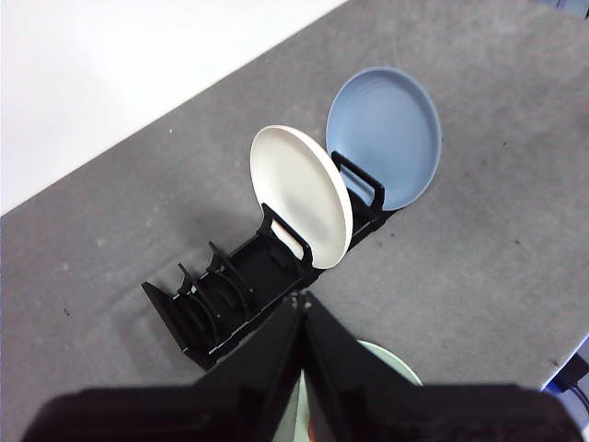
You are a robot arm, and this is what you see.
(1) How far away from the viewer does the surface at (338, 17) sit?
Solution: Roughly 37.8 inches
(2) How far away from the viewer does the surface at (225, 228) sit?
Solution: Roughly 26.4 inches
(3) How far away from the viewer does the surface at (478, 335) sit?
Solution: Roughly 20.2 inches
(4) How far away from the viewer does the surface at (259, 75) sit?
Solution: Roughly 34.8 inches
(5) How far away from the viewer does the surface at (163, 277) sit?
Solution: Roughly 25.1 inches
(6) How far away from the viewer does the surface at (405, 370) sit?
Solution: Roughly 19.3 inches
